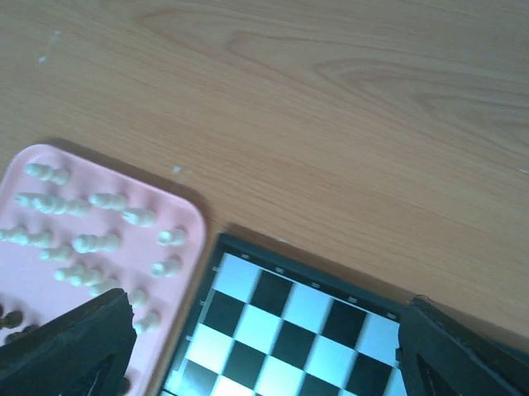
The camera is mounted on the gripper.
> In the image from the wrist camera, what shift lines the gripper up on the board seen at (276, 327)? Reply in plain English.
Jog 0.006 metres right and 0.141 metres down.
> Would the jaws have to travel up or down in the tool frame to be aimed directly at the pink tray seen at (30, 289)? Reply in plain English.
Move down.
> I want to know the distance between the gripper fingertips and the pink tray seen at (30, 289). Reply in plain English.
0.327 metres.
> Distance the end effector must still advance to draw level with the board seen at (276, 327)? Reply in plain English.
About 0.122 metres along the axis.
